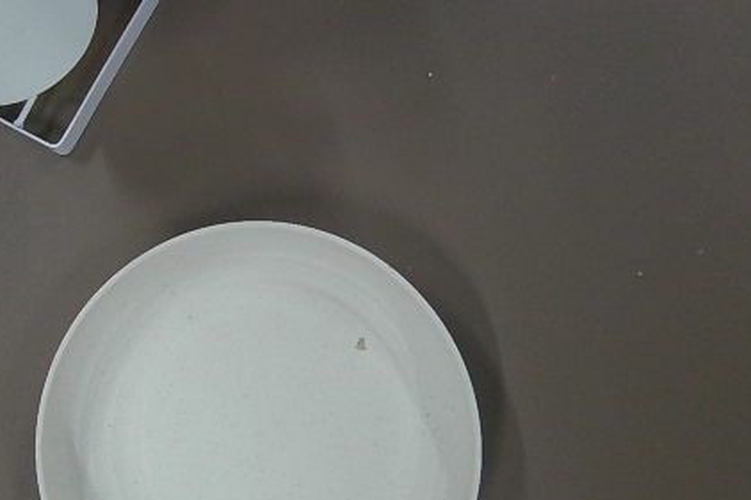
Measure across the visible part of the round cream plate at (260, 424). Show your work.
True size ≈ 19.7 cm
Edges: (38, 450), (481, 450)
Size in the image = 481 - 38 = 443 px
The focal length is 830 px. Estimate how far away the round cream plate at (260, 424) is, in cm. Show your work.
Distance from the camera = focal length · true size / size in the image = 830 · 19.7 / 443 = 36.9 cm
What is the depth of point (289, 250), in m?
0.39
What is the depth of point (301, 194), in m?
0.41
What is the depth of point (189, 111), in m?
0.42
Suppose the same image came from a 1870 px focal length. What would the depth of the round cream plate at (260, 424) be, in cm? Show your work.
Distance from the camera = focal length · true size / size in the image = 1870 · 19.7 / 443 = 83.2 cm
